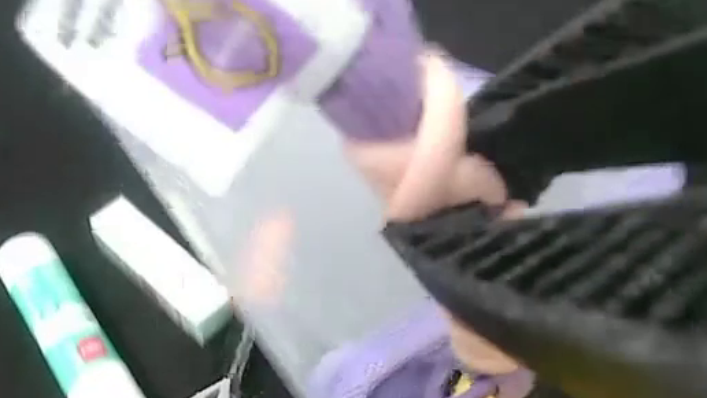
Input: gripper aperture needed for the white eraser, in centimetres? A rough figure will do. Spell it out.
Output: Two centimetres.
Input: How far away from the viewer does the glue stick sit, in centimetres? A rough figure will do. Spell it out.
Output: Twenty centimetres.
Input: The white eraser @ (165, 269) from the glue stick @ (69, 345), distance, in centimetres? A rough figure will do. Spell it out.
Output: Four centimetres.
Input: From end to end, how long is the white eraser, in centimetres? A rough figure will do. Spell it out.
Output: Six centimetres.
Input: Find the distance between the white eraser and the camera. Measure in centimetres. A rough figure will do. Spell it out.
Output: Twenty-two centimetres.
